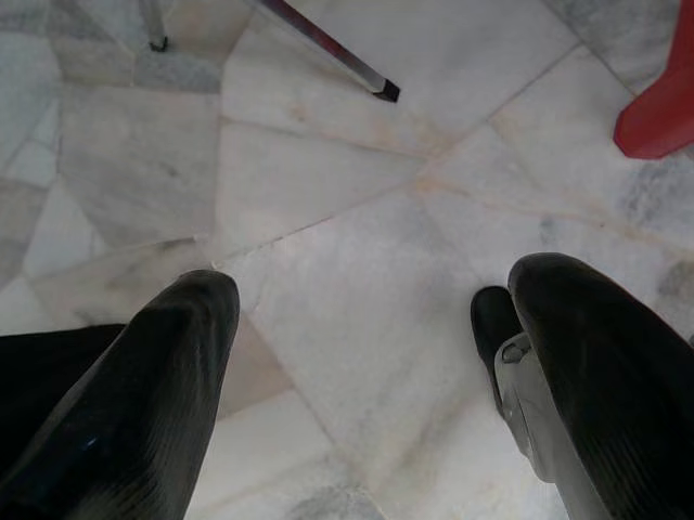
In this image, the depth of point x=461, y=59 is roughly 64.7 cm.
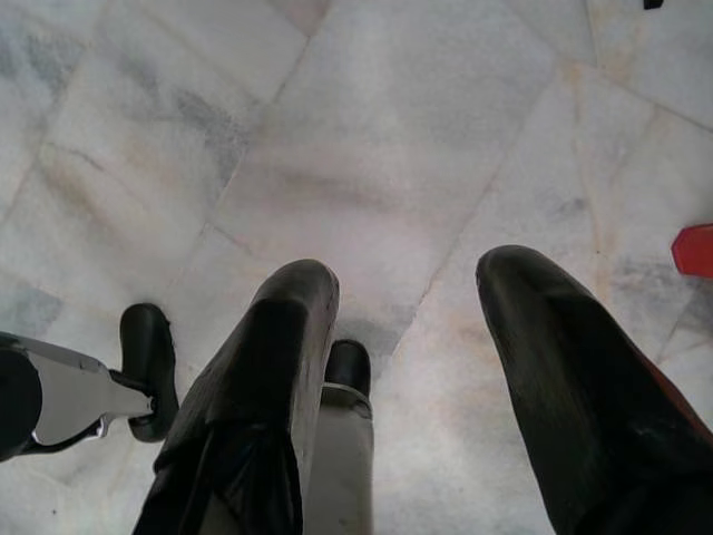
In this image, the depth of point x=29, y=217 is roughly 65.7 cm.
